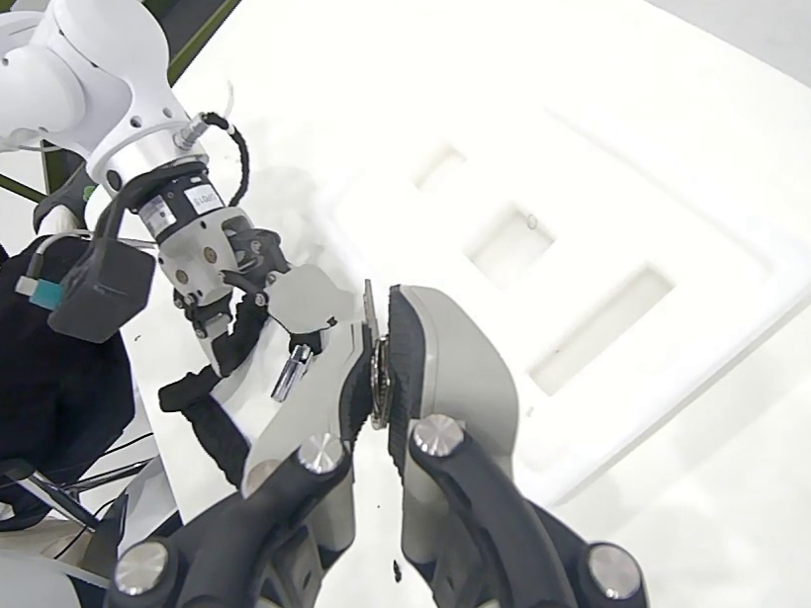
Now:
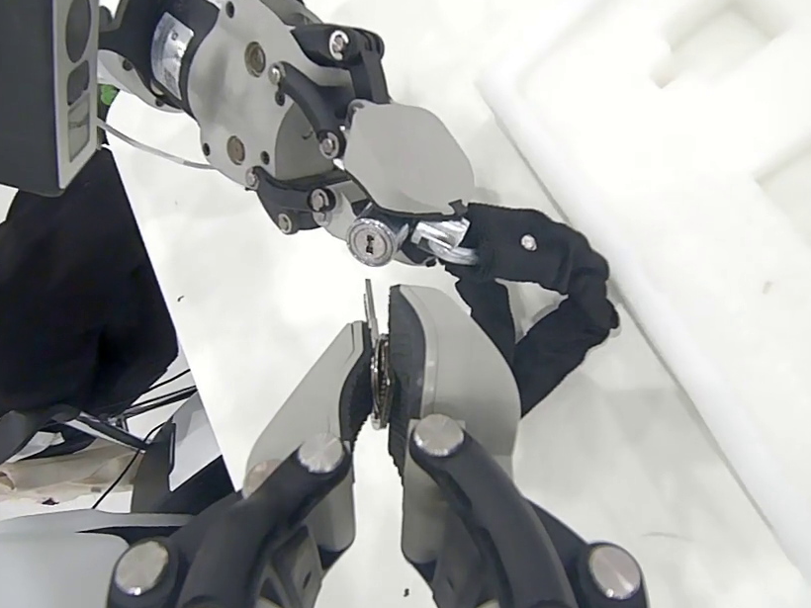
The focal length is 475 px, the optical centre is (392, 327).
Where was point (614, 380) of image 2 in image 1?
hidden
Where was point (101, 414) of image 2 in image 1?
[55, 478]
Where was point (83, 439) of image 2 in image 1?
[34, 512]
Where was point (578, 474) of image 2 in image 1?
hidden
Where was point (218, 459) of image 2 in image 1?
[173, 515]
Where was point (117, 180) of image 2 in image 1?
hidden
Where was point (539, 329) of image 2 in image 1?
hidden
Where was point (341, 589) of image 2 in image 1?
hidden
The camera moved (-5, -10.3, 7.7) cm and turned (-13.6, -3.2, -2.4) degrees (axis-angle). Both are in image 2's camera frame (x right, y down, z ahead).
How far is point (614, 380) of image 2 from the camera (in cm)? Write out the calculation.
In image 1: hidden, so can't triangulate
Estimated depth ≈ 27.3 cm
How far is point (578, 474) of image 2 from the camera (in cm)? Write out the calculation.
In image 1: hidden, so can't triangulate
Estimated depth ≈ 28.1 cm
